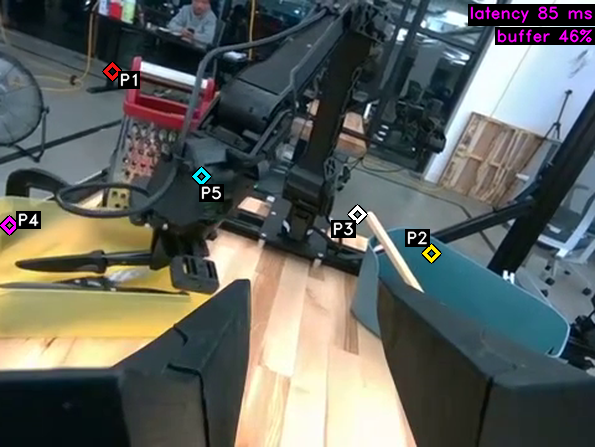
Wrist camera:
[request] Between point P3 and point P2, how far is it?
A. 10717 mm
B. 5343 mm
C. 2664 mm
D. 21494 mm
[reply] C. 2664 mm
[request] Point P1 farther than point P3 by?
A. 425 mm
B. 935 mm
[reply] B. 935 mm
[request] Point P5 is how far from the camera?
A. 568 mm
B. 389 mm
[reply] B. 389 mm
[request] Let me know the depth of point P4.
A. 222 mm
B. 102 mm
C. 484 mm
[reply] C. 484 mm
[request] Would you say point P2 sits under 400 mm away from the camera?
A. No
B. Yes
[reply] A. No
